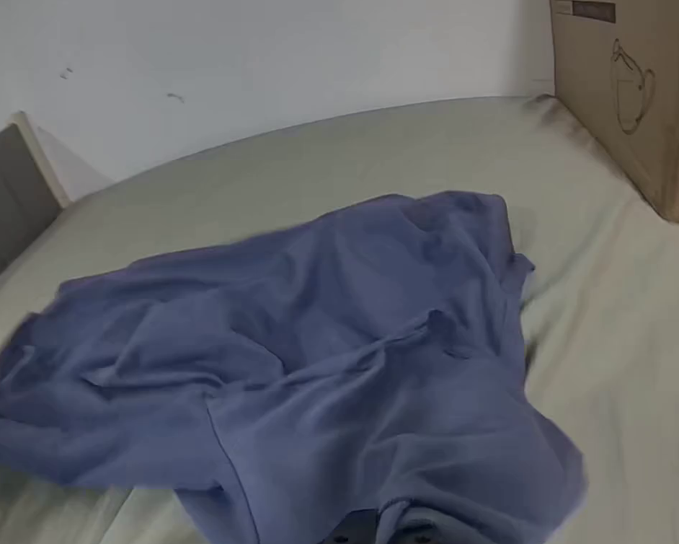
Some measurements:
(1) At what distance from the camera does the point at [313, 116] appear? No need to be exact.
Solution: 100 cm
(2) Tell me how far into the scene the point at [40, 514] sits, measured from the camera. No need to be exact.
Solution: 24 cm
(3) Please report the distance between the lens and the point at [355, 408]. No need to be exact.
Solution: 22 cm
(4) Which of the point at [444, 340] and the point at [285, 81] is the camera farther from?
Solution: the point at [285, 81]
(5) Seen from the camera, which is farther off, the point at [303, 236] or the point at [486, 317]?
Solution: the point at [303, 236]
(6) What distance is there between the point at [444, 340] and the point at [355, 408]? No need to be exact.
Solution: 7 cm
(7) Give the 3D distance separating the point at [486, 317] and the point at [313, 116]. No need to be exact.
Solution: 86 cm
